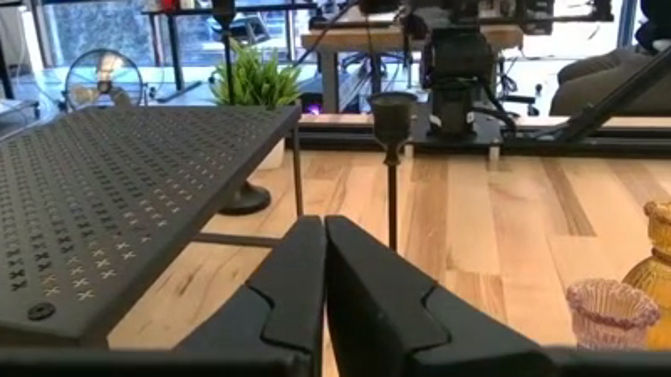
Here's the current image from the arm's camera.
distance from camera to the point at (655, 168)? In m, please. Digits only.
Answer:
0.710
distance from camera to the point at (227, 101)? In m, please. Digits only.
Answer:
0.675
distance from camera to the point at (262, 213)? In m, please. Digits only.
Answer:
0.613
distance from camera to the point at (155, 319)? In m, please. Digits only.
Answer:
0.429
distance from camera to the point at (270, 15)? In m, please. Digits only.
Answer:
4.015
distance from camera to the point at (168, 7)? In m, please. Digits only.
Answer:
3.939
